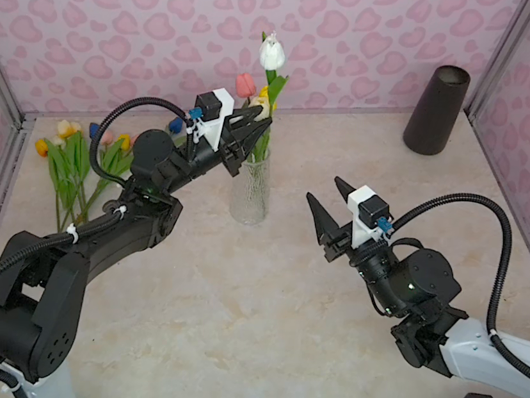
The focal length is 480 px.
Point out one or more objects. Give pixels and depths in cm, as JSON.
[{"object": "clear glass vase", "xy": [249, 200], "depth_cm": 101.2}, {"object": "black tapered vase", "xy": [441, 98], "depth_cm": 103.4}]
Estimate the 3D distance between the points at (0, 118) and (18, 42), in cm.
22.0
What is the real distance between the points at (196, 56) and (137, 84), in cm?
17.3
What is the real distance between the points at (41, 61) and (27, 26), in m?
0.098
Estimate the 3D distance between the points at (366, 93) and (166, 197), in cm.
73.2
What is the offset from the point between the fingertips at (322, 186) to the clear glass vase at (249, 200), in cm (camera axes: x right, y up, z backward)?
-9.5, -4.8, -27.2
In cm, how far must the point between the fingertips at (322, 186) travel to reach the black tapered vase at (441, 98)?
46.6
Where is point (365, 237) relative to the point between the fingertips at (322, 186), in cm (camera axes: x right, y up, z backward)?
4.6, -6.8, 6.6
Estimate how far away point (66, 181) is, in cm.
107.6
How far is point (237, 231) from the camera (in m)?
1.010
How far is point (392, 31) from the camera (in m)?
1.093
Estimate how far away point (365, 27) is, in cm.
108.2
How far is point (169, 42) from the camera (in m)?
1.102
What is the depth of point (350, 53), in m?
1.129
